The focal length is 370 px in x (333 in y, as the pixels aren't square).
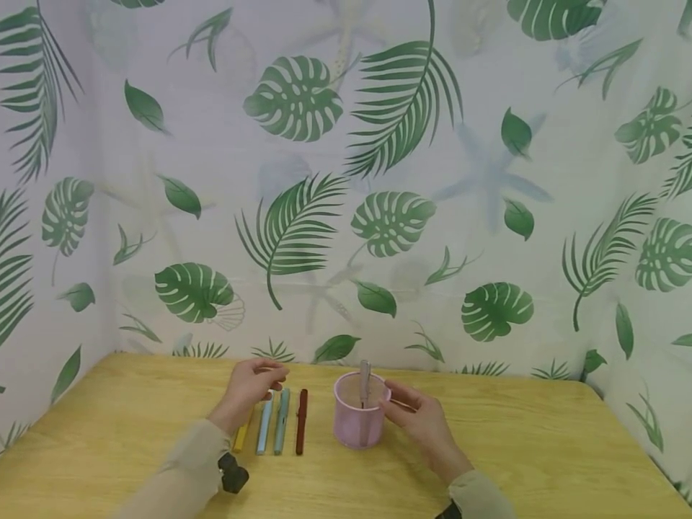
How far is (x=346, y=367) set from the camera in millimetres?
775

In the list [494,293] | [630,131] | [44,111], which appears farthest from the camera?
[494,293]

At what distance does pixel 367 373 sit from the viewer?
2.019 ft

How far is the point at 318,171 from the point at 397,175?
13.1cm

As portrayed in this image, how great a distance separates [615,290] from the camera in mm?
698

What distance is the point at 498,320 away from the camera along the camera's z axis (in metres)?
0.73

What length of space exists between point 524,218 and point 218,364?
0.66 m

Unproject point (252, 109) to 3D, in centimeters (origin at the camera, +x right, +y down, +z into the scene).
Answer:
(-14.3, -25.7, 57.5)

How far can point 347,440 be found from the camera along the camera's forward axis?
1.960 feet

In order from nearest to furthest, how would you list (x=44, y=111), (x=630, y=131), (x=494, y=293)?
(x=44, y=111)
(x=630, y=131)
(x=494, y=293)

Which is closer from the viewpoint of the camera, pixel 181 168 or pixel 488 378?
pixel 181 168

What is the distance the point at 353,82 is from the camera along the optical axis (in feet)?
1.82

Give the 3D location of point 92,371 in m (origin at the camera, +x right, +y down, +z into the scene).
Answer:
(-0.488, 0.238, 0.725)

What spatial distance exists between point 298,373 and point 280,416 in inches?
4.69

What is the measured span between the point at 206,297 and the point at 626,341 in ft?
2.53

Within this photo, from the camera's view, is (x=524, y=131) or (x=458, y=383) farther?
(x=458, y=383)

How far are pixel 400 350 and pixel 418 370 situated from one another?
2.74 inches

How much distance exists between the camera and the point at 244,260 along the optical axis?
2.265ft

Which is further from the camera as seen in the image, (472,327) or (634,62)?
(472,327)

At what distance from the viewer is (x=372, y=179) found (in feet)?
2.03

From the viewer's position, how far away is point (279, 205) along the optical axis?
64.3 cm

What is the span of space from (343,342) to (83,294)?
0.48 metres

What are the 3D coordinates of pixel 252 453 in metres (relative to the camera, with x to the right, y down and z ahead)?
(-0.142, 0.326, 0.569)
